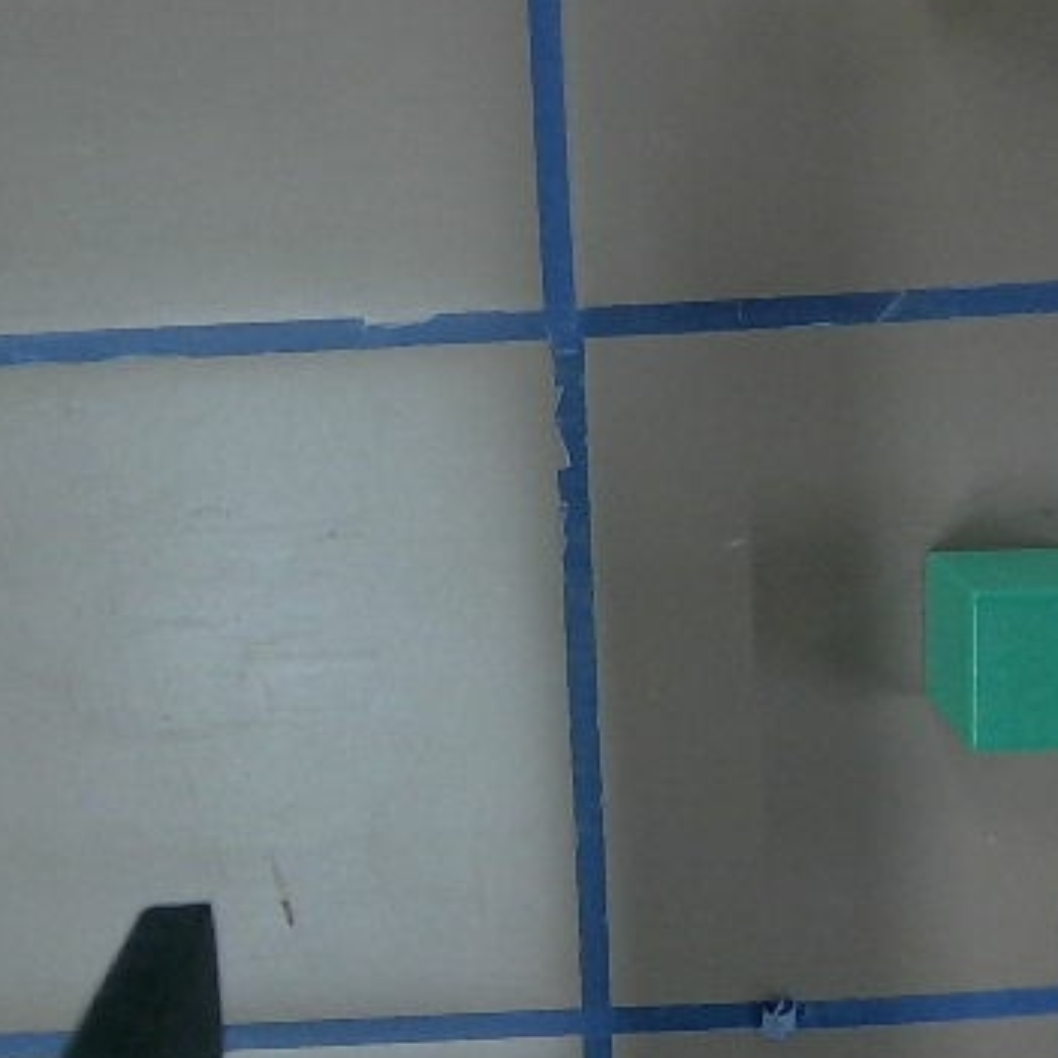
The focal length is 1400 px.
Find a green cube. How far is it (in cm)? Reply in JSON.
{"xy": [1029, 625], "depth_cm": 40.3}
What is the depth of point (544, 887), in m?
0.471
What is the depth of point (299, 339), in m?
0.444
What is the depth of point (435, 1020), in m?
0.478
